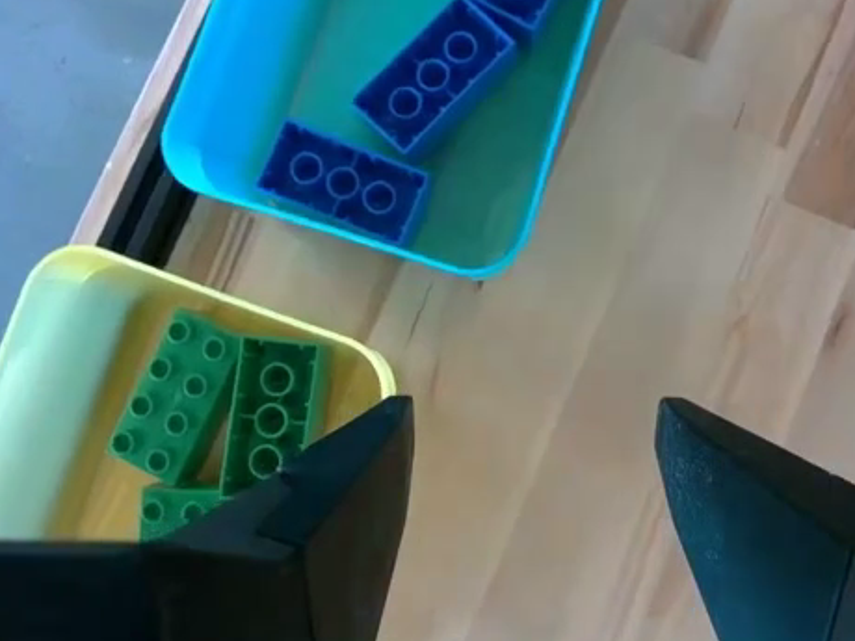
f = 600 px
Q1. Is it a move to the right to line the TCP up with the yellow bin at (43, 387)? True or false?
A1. false

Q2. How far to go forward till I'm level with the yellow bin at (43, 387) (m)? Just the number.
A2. 0.095

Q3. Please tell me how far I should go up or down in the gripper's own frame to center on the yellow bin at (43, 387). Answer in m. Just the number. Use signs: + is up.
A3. -0.039

